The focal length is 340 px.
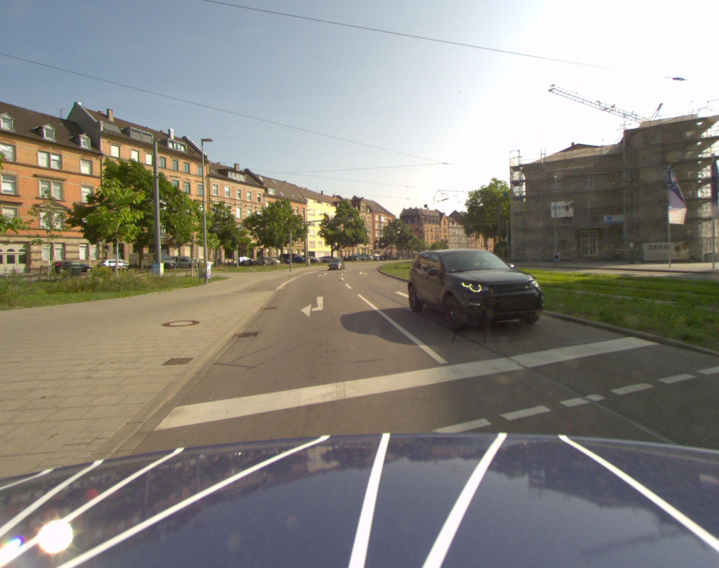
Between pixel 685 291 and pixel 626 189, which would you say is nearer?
pixel 685 291

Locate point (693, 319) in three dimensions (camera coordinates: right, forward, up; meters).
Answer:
(7.29, 6.95, -0.78)

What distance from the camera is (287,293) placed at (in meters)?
17.1

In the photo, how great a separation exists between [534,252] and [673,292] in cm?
3123

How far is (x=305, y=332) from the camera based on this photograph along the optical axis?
26.7ft

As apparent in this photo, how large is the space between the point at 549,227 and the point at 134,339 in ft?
144

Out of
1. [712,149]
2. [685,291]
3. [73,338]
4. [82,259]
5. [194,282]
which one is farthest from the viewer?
[82,259]

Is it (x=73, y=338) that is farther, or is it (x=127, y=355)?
(x=73, y=338)

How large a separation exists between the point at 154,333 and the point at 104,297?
342 inches

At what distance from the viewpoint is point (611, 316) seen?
6.92m

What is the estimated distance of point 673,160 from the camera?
33.4 metres

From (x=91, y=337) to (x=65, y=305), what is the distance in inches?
237

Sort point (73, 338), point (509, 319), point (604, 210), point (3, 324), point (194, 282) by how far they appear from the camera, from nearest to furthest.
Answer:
point (509, 319), point (73, 338), point (3, 324), point (194, 282), point (604, 210)

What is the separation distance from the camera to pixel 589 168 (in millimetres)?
38617

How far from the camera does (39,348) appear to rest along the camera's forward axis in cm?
688

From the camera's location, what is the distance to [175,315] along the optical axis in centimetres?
1055

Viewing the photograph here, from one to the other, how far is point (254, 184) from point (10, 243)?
37.2 metres

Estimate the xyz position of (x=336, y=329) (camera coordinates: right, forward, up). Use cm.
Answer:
(-48, 827, -106)

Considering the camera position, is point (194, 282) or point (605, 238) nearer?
point (194, 282)

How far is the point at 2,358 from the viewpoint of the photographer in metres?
6.28

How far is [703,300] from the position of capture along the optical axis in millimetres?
9192

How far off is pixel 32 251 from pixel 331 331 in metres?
51.2

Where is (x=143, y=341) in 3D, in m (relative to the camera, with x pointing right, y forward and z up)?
(-4.26, 7.39, -1.13)
